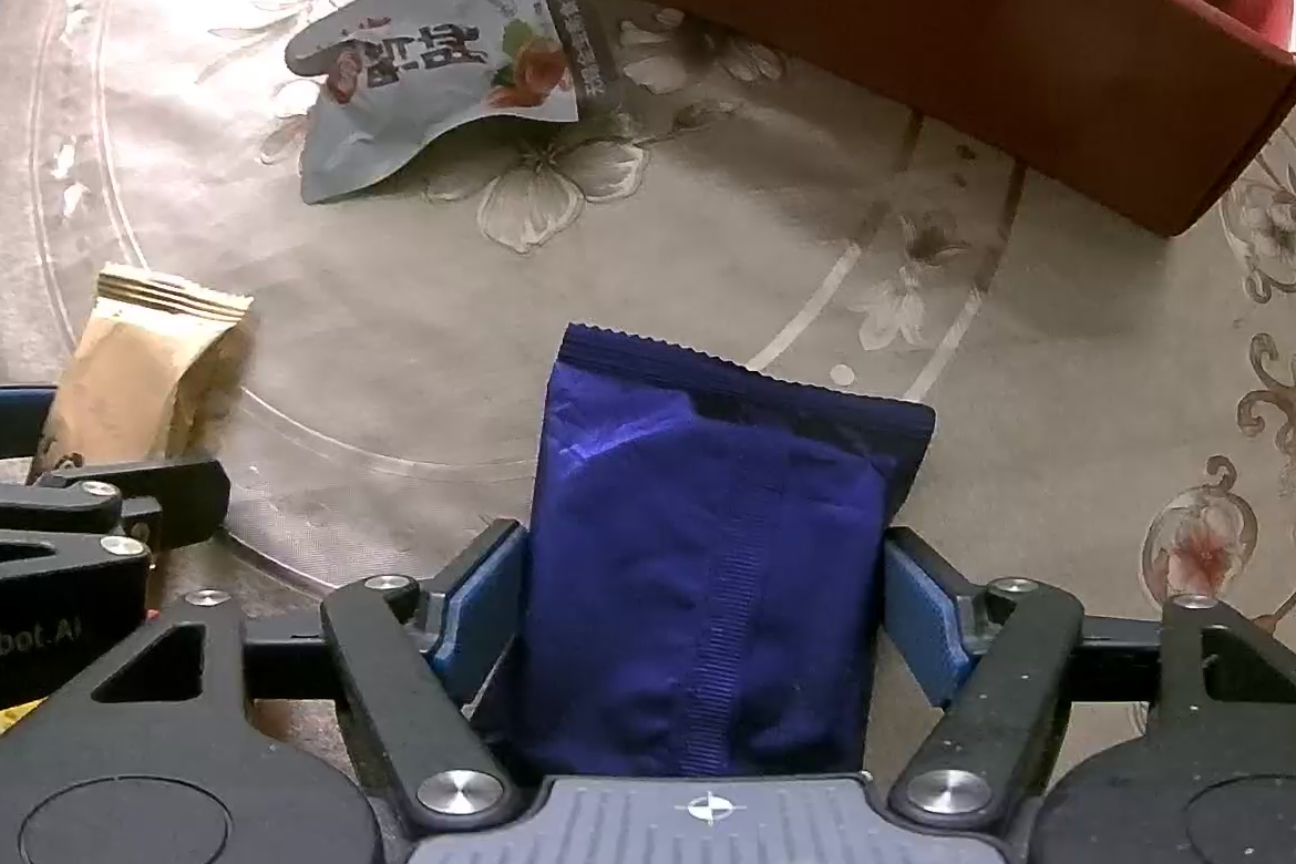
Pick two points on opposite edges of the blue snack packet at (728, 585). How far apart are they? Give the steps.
Physical size ≈ 5.7 cm
Endpoints: (529, 543), (877, 618)
Apparent size = sqrt((877 - 529)^2 + (618 - 543)^2) = 356 px
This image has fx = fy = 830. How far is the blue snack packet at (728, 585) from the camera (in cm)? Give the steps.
Distance = focal length * physical size / apparent size = 830 * 5.7 / 356 = 13.3 cm
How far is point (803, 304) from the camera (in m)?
0.18
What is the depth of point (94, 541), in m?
0.10
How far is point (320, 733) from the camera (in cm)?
13.5
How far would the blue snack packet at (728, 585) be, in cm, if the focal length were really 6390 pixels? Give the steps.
Distance = focal length * physical size / apparent size = 6390 * 5.7 / 356 = 102.3 cm
